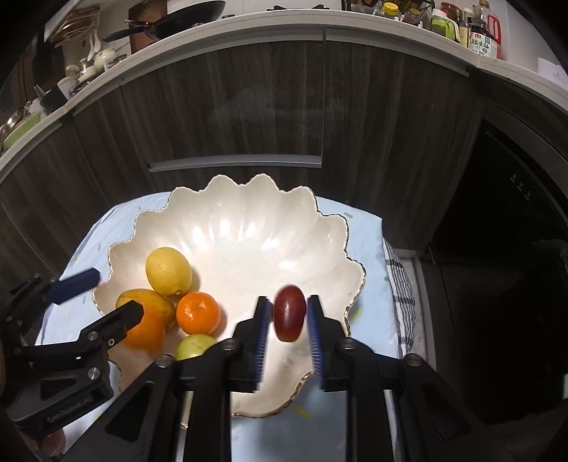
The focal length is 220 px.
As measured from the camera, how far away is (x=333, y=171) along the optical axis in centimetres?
56.6

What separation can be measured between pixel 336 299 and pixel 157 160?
28.01 inches

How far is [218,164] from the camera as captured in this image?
59.1cm

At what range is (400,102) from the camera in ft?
1.244

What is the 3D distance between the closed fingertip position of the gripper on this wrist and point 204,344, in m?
0.087

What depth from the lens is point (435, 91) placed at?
0.327 m

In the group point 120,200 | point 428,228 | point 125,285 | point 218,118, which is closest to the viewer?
point 125,285

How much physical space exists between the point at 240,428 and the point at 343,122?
581mm

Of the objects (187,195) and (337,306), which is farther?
(187,195)

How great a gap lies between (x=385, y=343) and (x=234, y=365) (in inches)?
6.79

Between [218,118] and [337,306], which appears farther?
[218,118]

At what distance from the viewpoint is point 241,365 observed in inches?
2.71

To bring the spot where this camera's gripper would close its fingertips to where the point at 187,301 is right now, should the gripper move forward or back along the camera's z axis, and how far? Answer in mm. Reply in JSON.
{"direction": "forward", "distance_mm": 60}

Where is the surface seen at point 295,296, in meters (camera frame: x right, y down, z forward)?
(0.005, 0.027, 0.115)

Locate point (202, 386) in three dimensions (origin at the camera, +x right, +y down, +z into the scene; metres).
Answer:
(-0.025, 0.042, 0.052)

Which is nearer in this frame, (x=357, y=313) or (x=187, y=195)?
(x=357, y=313)

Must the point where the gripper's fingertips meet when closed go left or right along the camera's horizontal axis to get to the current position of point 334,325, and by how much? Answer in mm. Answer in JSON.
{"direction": "right", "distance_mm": 20}

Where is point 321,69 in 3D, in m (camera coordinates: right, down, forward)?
(0.075, -0.382, 0.361)

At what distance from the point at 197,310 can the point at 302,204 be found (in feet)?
0.527

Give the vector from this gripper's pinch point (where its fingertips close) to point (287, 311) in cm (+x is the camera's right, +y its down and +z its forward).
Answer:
(-0.1, -0.2, -1.9)

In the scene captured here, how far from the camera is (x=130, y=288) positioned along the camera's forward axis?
213 millimetres

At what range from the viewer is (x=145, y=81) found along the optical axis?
1.254 feet

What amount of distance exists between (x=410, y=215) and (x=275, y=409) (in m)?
0.691

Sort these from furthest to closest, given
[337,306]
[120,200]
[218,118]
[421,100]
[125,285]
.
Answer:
[120,200]
[218,118]
[421,100]
[125,285]
[337,306]

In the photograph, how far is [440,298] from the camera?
0.543 m

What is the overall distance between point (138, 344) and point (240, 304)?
0.119 m

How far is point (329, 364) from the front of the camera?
0.068 meters
